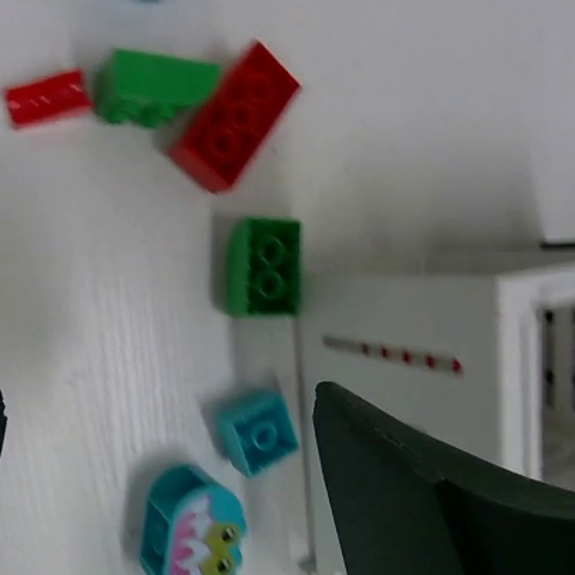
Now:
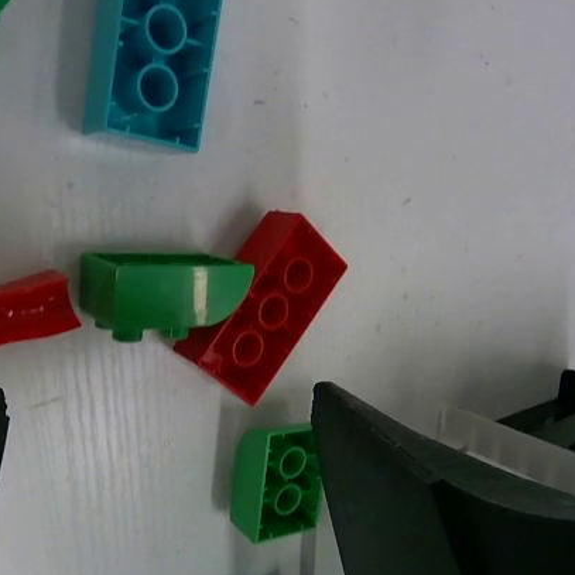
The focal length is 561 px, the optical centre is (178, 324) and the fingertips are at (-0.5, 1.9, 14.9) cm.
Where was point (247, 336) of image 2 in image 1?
[221, 133]
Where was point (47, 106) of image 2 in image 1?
out of view
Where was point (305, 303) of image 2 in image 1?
[266, 112]
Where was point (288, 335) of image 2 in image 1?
[255, 136]
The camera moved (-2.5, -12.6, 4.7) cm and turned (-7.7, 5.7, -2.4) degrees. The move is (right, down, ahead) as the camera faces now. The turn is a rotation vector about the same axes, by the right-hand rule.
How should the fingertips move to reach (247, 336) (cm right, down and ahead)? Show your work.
Match in image 1: (221, 133)
Lens distortion: small
Without the rotation = (221, 133) rotated by (7.7, -5.7, 2.4) degrees = (176, 46)
Parallax in y = 46 - 336 = -290 px
Pixels from centre = 46 - 324 = -278 px
Depth = (focal length * move down - pixels from centre * move ahead) / parallax = (561 * (-12.6) - (-278) * 4.7) / (-290) = (-7068.6 - (-1306.6)) / (-290) = -5762 / (-290) = 19.9 cm
Right of the camera = (x - centre x) * depth / focal length = (247 - 178) * 19.9 / 561 = 2.4 cm
Down from the camera = (y - centre y) * depth / focal length = (336 - 324) * 19.9 / 561 = 0.4 cm
From the fingertips = (right, down, depth) - fingertips = (2.4, 0.4, 19.9) - (-0.5, 1.9, 14.9) = (2.9, -1.5, 5.0) cm
Between the fingers? no
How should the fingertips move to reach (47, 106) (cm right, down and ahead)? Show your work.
Match in image 1: out of view, so can't triangulate
Depth ≈ 16.7 cm
Right of the camera = (x - centre x) * depth / focal length = (47 - 178) * 16.7 / 561 = -3.9 cm
Down from the camera = (y - centre y) * depth / focal length = (106 - 324) * 16.7 / 561 = -6.5 cm
From the fingertips = (right, down, depth) - fingertips = (-3.9, -6.5, 16.7) - (-0.5, 1.9, 14.9) = (-3.4, -8.4, 1.8) cm
Between the fingers? no
